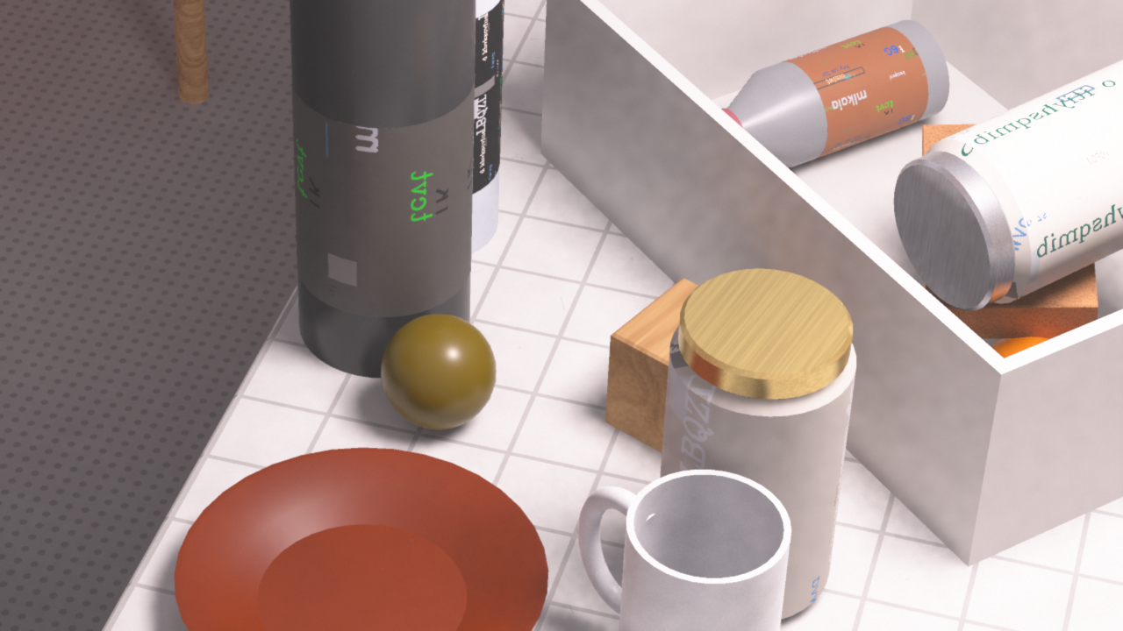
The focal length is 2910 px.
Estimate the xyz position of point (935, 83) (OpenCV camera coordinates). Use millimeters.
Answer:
(208, -129, 1613)

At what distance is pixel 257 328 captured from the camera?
2.45m

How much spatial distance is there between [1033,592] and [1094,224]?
175 mm

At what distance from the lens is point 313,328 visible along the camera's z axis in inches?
57.68

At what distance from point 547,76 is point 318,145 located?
0.748 feet

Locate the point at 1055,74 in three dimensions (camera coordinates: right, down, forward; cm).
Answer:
(27.4, -13.4, 161.2)

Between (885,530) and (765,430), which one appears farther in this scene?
(885,530)

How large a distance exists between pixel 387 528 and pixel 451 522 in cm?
3.1

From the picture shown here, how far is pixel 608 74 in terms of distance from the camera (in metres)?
1.52

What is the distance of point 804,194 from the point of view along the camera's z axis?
54.97 inches

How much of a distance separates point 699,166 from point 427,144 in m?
0.16

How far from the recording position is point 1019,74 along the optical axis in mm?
1640

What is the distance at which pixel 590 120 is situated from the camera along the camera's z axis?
1554 mm

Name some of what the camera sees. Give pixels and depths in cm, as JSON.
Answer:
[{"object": "ball", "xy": [439, 372], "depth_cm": 139.8}, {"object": "mug", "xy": [693, 542], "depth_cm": 129.1}]

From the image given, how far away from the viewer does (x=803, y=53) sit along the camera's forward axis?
1.68 meters

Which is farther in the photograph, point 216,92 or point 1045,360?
point 216,92

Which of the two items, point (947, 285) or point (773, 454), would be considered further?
point (947, 285)

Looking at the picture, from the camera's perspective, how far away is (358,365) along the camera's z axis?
57.51 inches
